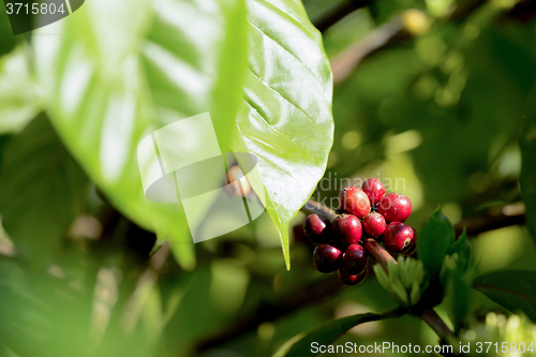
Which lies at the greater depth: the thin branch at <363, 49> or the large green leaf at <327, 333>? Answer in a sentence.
Between the thin branch at <363, 49> and the large green leaf at <327, 333>, the object deeper in the scene is the thin branch.

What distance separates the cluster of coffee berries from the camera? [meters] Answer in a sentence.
The depth of the cluster of coffee berries is 0.220 m.

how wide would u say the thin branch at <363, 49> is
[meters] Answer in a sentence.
The width of the thin branch at <363, 49> is 0.010 m.

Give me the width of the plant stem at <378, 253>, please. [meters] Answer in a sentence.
Side to side, the width of the plant stem at <378, 253> is about 0.005 m.

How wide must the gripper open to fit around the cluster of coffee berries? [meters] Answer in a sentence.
For the cluster of coffee berries, the width is 0.045 m.

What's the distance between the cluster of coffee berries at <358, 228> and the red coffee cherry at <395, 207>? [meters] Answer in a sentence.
The estimated distance from the red coffee cherry at <395, 207> to the cluster of coffee berries at <358, 228> is 0.023 m.

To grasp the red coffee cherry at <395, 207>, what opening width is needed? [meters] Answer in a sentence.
The red coffee cherry at <395, 207> has a width of 0.014 m.

